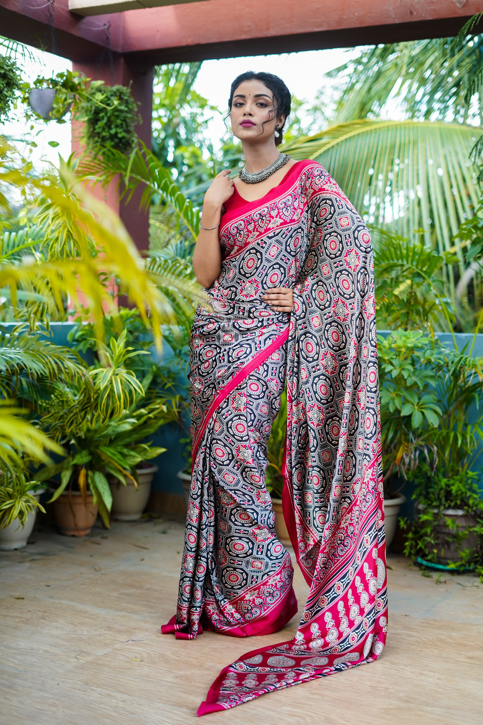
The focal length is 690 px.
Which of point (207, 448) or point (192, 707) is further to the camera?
point (207, 448)

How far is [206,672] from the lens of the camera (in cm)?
194

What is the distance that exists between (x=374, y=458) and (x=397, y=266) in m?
1.24

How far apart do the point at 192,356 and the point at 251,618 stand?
34.5 inches

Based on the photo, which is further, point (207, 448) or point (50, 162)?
point (207, 448)

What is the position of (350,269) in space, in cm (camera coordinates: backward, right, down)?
(-219, 34, -29)

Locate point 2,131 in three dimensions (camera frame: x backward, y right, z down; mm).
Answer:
(-2992, -1031, -996)

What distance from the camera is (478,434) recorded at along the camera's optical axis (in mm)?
3086

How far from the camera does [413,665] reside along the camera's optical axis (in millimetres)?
2014

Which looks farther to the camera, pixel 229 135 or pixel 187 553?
pixel 229 135

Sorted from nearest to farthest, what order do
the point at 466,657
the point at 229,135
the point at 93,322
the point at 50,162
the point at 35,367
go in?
the point at 50,162, the point at 466,657, the point at 35,367, the point at 93,322, the point at 229,135

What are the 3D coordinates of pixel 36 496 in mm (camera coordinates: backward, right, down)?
(-3184, -941, 614)

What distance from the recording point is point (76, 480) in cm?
339

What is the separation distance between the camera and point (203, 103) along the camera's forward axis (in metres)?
8.00

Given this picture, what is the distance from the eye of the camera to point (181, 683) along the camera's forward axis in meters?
1.87

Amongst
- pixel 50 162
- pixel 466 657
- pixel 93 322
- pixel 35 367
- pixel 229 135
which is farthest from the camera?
pixel 229 135

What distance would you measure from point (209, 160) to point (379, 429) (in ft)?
18.6

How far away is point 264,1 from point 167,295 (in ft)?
4.96

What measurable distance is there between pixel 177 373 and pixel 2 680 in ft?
6.67

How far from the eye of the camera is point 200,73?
691 centimetres

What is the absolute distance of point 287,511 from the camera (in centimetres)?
224

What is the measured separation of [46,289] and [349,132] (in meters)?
2.39

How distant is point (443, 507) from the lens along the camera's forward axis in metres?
2.93
